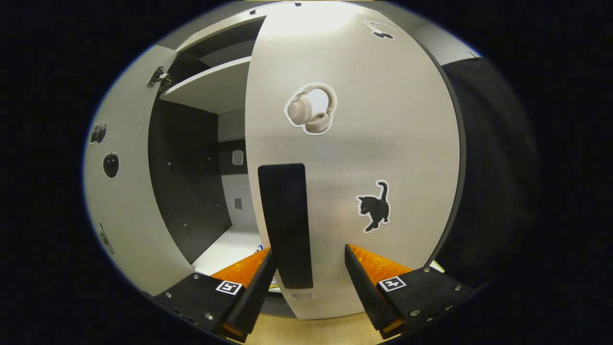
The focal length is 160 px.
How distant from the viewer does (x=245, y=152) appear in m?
0.44

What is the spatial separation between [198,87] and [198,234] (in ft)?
1.29

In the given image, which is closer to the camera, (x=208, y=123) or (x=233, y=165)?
(x=208, y=123)

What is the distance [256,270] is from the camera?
0.320 feet

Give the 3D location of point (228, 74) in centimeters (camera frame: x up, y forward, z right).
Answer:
(20.5, 18.5, -14.1)

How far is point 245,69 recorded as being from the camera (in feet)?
0.61

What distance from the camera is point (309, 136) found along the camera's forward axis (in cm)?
13.1

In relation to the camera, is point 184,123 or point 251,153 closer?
point 251,153

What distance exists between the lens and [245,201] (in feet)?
1.55

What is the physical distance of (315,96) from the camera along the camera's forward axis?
0.402 feet

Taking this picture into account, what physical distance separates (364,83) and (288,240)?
0.645 feet

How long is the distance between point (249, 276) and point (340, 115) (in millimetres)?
171

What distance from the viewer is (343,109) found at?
0.13 meters

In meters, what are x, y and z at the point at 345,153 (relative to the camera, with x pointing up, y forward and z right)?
(0.023, 0.134, 0.034)

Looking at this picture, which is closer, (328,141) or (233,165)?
(328,141)

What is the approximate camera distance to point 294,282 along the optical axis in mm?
157

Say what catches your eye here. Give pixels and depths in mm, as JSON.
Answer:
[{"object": "shelf", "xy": [215, 91], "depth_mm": 238}]

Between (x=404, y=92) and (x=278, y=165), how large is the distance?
166mm
